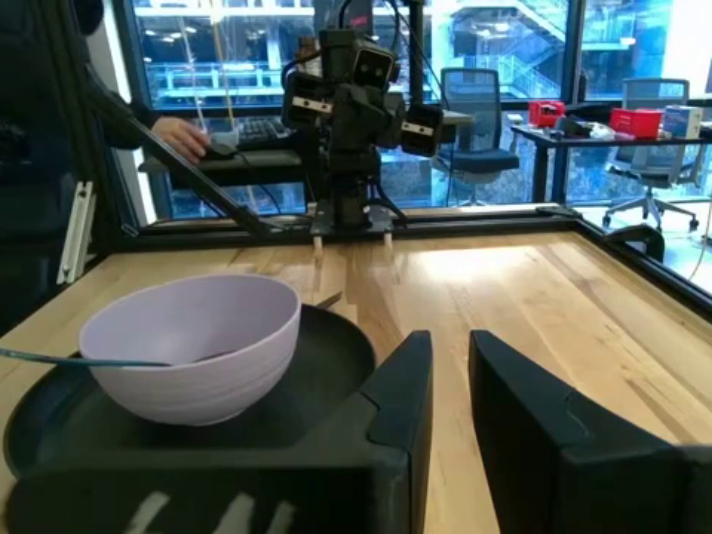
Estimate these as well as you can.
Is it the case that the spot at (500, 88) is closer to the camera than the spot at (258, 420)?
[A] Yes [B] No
[B]
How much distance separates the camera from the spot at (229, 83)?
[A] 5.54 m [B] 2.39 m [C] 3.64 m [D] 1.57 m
[C]
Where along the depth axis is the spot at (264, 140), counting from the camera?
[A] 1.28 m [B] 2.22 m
[A]
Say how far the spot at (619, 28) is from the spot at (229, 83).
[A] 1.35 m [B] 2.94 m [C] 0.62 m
[B]
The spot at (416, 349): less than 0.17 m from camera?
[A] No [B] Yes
[B]
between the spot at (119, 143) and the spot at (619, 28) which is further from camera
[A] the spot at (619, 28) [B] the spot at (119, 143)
[A]
